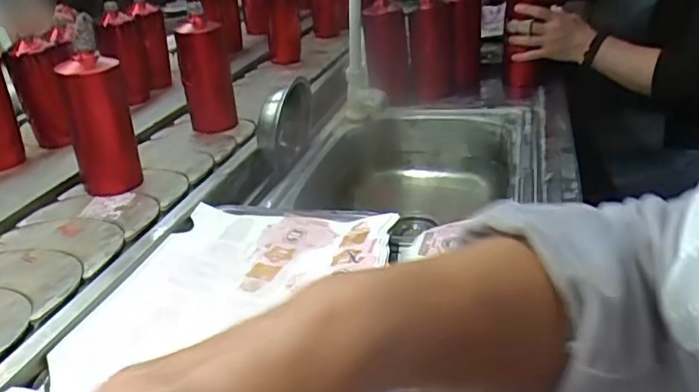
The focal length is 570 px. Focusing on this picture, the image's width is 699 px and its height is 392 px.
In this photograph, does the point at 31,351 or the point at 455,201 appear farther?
the point at 455,201

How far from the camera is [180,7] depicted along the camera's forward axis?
1034mm

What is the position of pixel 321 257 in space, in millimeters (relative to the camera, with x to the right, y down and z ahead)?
(-32, 68, 636)

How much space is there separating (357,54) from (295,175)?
0.863ft

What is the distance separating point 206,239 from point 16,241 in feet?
0.808

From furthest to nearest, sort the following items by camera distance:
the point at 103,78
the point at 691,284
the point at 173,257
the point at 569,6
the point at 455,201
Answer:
the point at 455,201 > the point at 569,6 > the point at 103,78 > the point at 173,257 > the point at 691,284

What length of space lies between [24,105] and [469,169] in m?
0.808

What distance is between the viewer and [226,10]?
156.7 cm

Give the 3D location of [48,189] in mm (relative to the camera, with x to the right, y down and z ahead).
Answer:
(-460, -10, 855)

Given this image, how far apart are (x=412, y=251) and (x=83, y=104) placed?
502 mm

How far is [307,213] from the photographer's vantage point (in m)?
0.733

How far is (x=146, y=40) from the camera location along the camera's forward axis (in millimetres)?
1250

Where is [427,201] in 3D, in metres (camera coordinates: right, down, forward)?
(0.150, 0.011, 1.105)

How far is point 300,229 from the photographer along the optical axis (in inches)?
27.65

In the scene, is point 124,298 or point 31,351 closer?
point 31,351

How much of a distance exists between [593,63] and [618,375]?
833 mm

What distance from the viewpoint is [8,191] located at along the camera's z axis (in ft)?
2.851

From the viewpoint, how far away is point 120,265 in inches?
24.78

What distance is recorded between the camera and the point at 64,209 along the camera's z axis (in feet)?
2.579

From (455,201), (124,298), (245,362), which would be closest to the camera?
(245,362)

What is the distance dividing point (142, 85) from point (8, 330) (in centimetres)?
83.9

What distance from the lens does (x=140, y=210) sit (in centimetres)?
75.5

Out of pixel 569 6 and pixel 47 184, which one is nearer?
pixel 47 184
